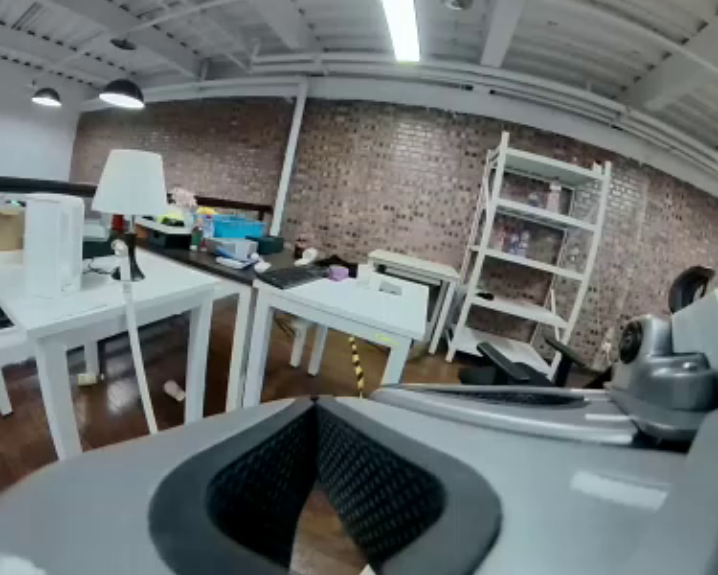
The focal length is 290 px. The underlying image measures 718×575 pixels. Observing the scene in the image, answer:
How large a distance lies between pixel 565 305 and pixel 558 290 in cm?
19.4

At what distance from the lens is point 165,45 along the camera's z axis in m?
2.34

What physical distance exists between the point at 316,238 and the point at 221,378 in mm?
2063

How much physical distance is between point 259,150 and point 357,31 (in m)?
1.79

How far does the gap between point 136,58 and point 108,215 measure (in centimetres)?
380.7

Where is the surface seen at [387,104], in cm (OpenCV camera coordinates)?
(37.6, -200.9, 286.8)

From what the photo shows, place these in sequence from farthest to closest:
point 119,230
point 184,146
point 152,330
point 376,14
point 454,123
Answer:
point 184,146, point 454,123, point 376,14, point 152,330, point 119,230

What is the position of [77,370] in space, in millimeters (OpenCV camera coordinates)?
(-1481, 496, 1098)

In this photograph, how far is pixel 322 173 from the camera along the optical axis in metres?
3.12

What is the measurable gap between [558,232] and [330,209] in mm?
2448

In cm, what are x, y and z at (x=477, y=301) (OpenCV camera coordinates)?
(102.8, 13.2, 248.2)

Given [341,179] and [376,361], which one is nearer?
[376,361]

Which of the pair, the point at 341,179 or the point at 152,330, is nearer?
the point at 152,330

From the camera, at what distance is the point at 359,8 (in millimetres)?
1939

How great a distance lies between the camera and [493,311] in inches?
120.31

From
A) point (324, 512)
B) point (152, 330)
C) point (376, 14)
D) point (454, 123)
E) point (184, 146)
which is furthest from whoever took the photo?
point (184, 146)

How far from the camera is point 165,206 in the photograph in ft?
2.17

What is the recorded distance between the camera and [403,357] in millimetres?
871

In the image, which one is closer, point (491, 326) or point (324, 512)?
point (324, 512)

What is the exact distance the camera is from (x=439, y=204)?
9.805ft

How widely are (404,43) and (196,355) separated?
2.34m

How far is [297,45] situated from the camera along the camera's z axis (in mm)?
2266

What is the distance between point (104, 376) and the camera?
3.773 ft
